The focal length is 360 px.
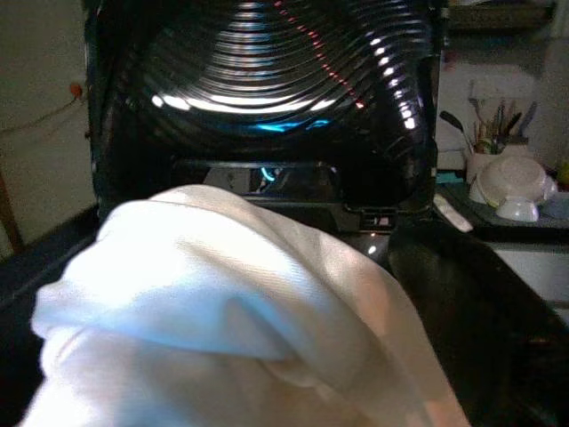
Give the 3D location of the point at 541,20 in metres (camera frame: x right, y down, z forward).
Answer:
(0.721, -0.525, 1.006)

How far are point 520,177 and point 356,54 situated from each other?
79.8cm

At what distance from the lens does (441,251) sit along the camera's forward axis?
83 millimetres

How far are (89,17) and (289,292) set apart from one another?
0.55m

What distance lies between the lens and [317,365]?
0.08 m

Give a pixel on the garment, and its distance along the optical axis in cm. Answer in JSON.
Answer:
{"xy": [221, 302], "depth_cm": 7.7}

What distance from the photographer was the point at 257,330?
0.08 m

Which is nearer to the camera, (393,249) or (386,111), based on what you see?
(393,249)

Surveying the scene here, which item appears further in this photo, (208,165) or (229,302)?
(208,165)

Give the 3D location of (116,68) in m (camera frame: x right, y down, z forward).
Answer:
(-0.224, -0.187, 0.480)

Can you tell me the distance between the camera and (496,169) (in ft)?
3.38

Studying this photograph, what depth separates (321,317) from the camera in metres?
0.08

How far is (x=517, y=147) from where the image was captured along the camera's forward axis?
1.12 metres

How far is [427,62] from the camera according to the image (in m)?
0.44

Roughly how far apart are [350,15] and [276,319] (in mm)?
458

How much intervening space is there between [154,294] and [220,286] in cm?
1.5

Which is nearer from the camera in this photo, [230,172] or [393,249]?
[393,249]

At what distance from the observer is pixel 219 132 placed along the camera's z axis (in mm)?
468
